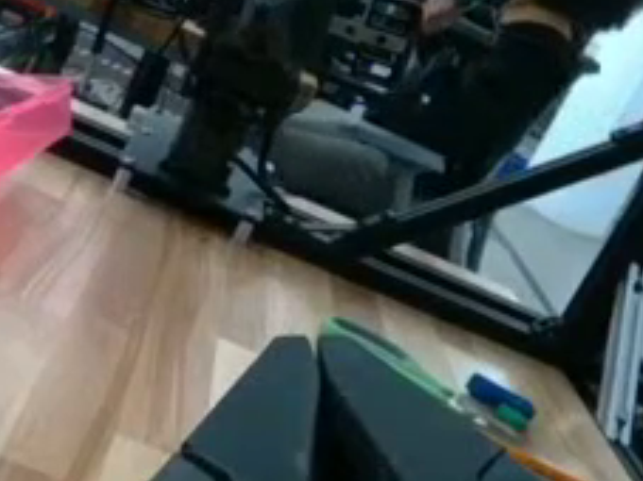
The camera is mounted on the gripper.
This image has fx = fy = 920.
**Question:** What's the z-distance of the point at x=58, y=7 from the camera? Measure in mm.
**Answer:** about 1678 mm

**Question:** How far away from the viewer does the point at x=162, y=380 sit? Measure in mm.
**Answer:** about 492 mm

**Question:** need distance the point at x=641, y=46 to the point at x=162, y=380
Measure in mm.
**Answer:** about 5209 mm

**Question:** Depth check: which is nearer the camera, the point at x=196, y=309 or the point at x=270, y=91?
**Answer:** the point at x=196, y=309

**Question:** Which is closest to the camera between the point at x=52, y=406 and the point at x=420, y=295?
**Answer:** the point at x=52, y=406

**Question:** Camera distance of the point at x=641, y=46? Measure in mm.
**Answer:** about 5223 mm

